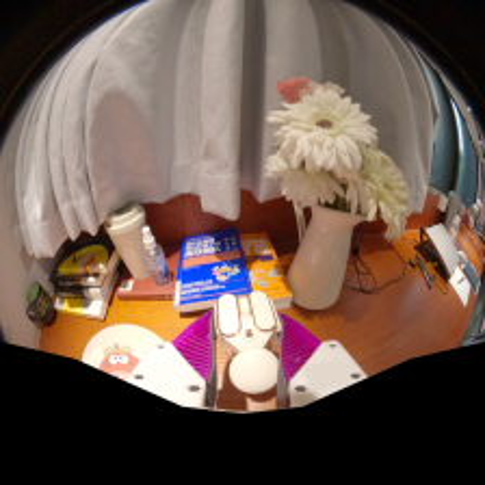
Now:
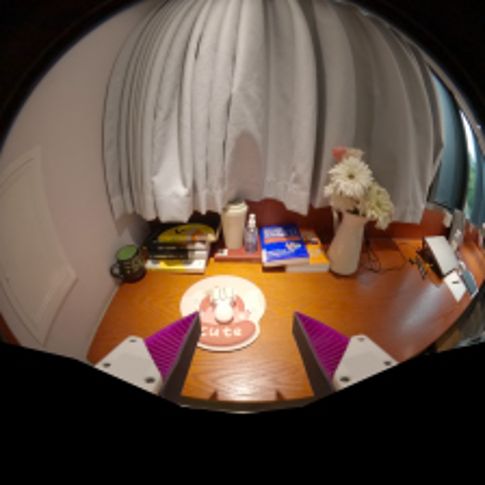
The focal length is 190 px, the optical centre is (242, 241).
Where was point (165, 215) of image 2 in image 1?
[34, 248]
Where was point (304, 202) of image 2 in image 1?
[226, 194]
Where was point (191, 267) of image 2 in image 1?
[88, 311]
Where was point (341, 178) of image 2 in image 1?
[299, 128]
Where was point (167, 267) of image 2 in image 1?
[70, 309]
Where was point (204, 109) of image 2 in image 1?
[63, 87]
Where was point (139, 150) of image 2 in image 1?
[16, 168]
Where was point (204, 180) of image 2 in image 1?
[62, 188]
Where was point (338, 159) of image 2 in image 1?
[291, 97]
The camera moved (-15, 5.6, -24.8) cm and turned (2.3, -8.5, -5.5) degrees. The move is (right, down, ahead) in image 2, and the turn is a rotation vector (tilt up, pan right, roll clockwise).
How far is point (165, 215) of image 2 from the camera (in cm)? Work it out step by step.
In image 1: (34, 248)
Lens distortion: too large to triangulate
Depth by eye ≈ 46.9 cm
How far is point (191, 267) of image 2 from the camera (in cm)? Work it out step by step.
In image 1: (88, 311)
Lens distortion: too large to triangulate
Depth by eye ≈ 58.0 cm
